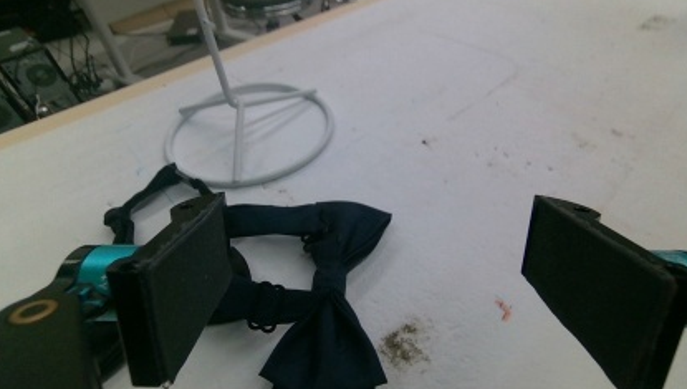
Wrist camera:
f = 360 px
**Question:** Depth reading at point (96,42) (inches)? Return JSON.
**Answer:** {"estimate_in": 79.9}

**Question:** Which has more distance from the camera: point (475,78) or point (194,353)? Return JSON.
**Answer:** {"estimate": "point (475,78)"}

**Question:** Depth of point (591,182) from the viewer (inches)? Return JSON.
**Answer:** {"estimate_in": 9.4}

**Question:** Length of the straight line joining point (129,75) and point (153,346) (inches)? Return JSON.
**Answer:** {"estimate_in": 77.0}

